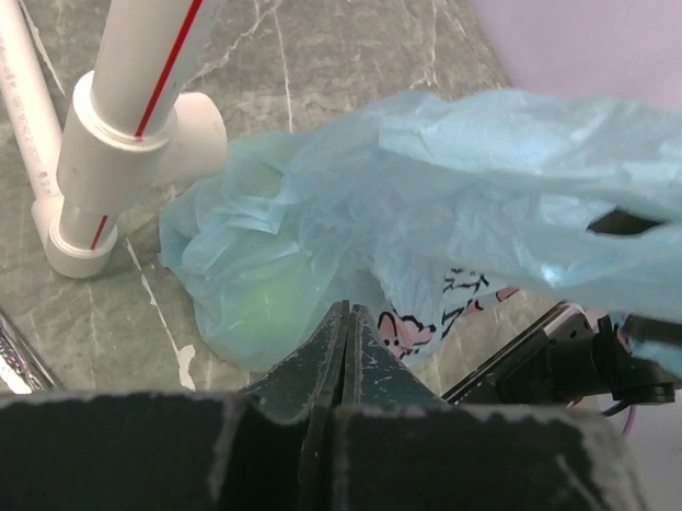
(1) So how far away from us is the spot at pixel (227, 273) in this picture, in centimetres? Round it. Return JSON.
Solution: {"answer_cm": 27}
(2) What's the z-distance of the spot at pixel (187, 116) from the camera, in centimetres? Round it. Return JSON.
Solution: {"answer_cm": 19}
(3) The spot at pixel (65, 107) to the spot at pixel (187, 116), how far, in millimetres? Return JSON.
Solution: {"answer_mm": 199}
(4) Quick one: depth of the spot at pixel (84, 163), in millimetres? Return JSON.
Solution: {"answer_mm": 178}
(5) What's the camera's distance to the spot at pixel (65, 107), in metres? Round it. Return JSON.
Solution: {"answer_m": 0.34}
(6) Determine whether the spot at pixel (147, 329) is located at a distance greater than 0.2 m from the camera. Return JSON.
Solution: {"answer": true}
